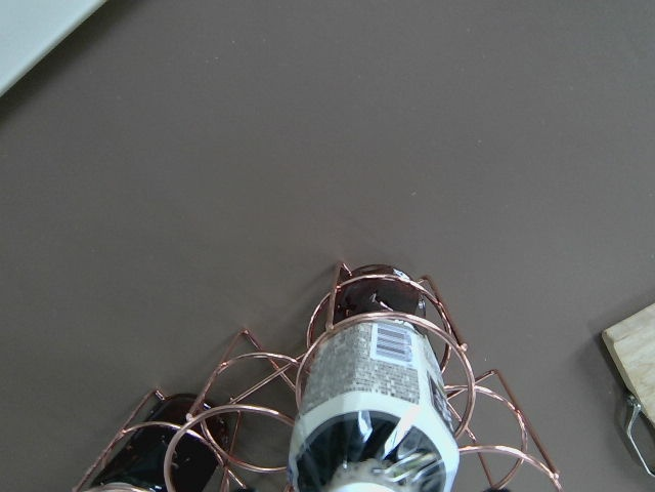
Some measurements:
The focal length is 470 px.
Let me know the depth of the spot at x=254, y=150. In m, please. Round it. 0.31 m
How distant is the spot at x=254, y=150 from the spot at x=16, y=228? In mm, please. 173 mm
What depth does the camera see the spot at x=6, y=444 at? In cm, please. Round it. 38 cm
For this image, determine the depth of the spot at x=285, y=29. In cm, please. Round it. 29 cm
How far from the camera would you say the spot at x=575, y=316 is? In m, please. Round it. 0.35 m
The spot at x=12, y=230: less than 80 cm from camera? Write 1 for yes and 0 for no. 1
